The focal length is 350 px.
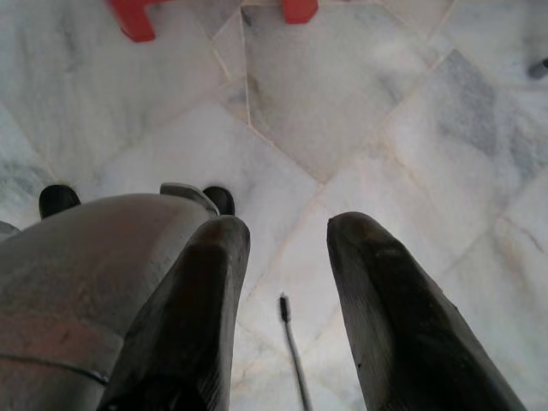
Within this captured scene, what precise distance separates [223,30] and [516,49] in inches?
20.77

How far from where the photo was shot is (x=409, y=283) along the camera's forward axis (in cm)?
6.2

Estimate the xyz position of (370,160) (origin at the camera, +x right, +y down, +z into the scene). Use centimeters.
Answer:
(17.6, -7.4, 62.8)

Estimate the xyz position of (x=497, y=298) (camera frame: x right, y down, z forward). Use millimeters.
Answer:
(430, 186, 656)

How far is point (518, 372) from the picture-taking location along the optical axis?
66.5cm

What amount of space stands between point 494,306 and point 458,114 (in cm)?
37.1

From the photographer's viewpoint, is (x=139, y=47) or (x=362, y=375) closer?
(x=362, y=375)

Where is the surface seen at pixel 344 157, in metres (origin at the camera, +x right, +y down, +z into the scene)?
(0.129, -0.078, 0.626)

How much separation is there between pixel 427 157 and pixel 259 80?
335mm

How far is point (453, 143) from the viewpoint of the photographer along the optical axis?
0.630 metres

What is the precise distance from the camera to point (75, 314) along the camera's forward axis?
0.098 metres

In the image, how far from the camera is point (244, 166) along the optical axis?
62.4cm

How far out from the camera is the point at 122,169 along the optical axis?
0.621 metres

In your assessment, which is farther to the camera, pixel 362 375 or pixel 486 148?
pixel 486 148

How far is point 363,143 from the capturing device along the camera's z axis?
62.5 centimetres

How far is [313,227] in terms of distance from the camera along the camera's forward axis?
63.3cm

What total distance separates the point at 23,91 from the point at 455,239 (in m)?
0.831

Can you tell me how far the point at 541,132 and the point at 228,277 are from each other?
76.9 cm

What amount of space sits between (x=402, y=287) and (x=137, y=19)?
60.6 cm

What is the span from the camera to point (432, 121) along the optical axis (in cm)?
62.6

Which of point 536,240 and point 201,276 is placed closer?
point 201,276
